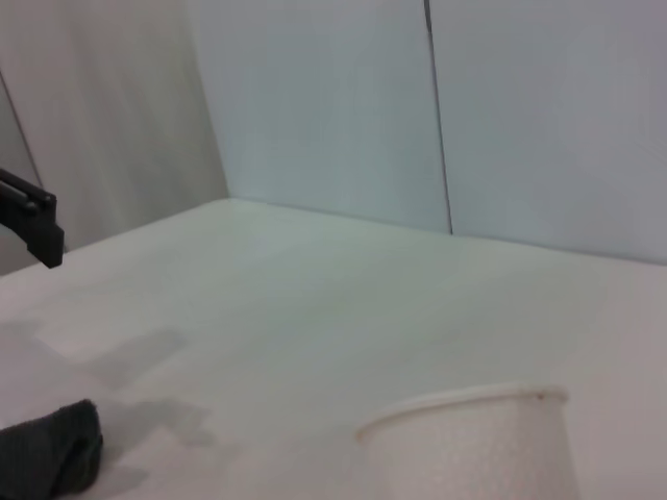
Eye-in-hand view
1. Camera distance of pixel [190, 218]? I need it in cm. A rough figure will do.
I'd estimate 80 centimetres.
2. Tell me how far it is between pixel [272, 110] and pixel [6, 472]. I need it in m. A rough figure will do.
Approximately 0.50 metres.
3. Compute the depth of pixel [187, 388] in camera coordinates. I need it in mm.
That's 410 millimetres.
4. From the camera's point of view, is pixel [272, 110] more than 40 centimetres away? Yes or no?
Yes
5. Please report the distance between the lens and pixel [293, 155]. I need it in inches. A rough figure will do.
28 inches, roughly.
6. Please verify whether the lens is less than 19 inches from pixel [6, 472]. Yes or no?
Yes
